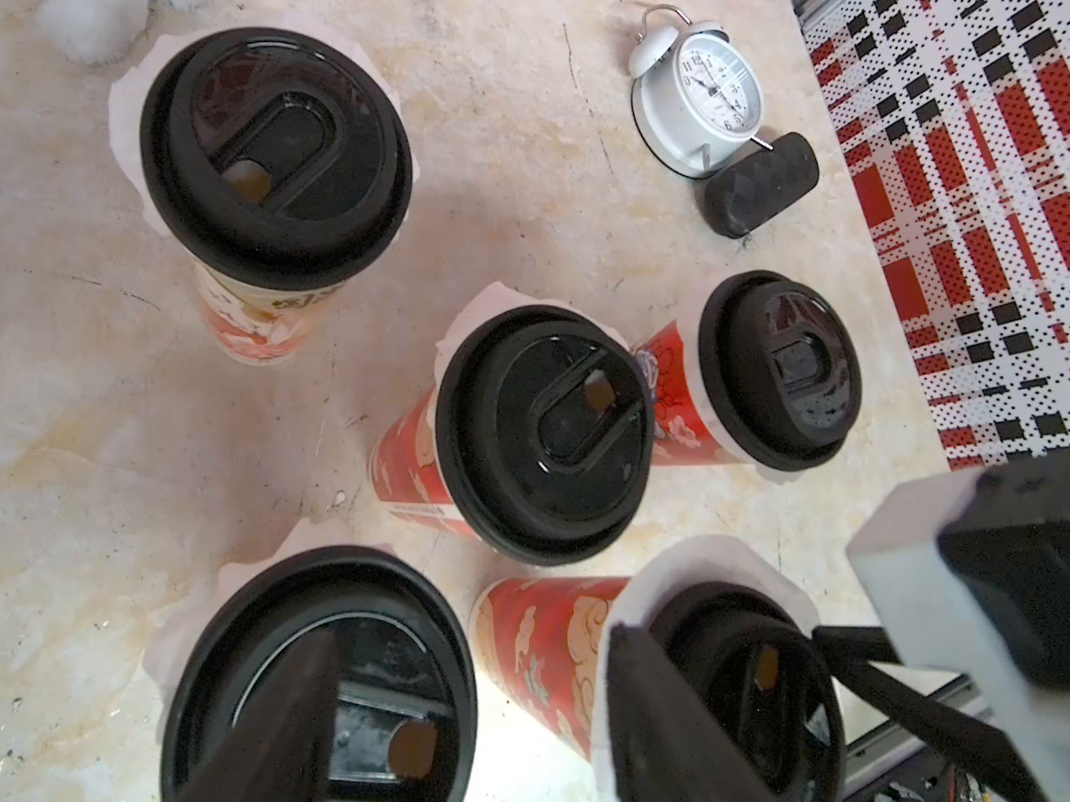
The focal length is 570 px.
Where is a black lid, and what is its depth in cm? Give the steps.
Location: (272, 130)
Opposite edges: (218, 270), (330, 46)
Span in the image = sqrt((330 - 218)**2 + (270 - 46)**2) = 250 px
Real span ~ 8.2 cm
Distance = focal length * real span / span in the image = 570 * 8.2 / 250 = 18.7 cm
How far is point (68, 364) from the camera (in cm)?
30.6
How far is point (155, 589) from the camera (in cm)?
29.4
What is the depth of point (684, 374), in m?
0.272
